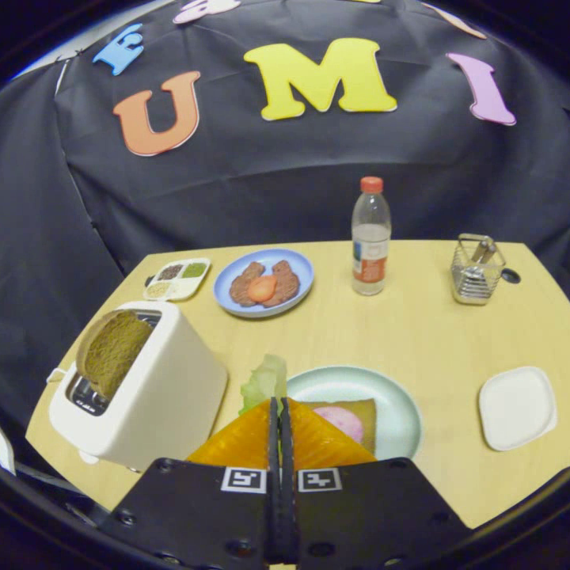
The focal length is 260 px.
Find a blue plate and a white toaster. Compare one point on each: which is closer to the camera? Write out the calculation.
Blue plate: pixel (267, 256), depth ≈ 58.3 cm
White toaster: pixel (137, 428), depth ≈ 16.6 cm
Comparison: 16.6 < 58.3
Closer to the camera: white toaster
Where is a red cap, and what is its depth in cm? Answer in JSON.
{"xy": [369, 183], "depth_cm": 32.1}
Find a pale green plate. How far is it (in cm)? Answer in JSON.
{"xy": [330, 382], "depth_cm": 30.9}
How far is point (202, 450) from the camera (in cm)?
8.1
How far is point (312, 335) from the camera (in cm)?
40.5
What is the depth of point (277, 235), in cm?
75.9
